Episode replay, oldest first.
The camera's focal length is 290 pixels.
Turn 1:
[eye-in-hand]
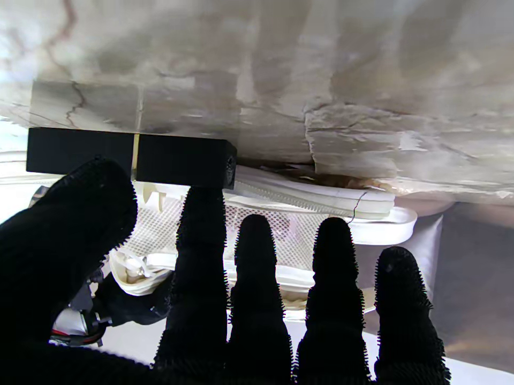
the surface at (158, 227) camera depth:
259 mm
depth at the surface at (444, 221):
433 mm
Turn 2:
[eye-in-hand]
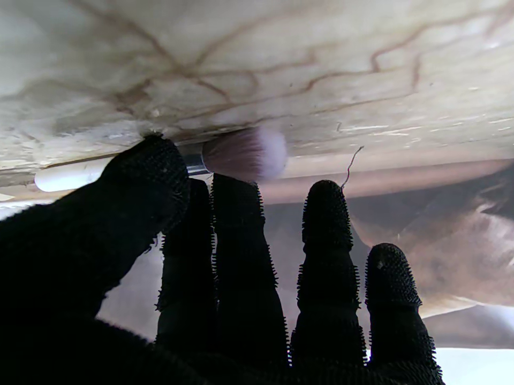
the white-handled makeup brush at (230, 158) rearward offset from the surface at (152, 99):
40 mm
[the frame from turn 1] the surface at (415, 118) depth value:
61 mm
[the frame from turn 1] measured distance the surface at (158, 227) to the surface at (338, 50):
246 mm
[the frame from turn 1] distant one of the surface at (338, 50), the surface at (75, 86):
the surface at (75, 86)
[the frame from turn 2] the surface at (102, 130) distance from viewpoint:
83 mm
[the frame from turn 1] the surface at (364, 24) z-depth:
33 mm
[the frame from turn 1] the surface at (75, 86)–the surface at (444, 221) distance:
496 mm
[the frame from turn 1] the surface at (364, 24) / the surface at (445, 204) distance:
494 mm
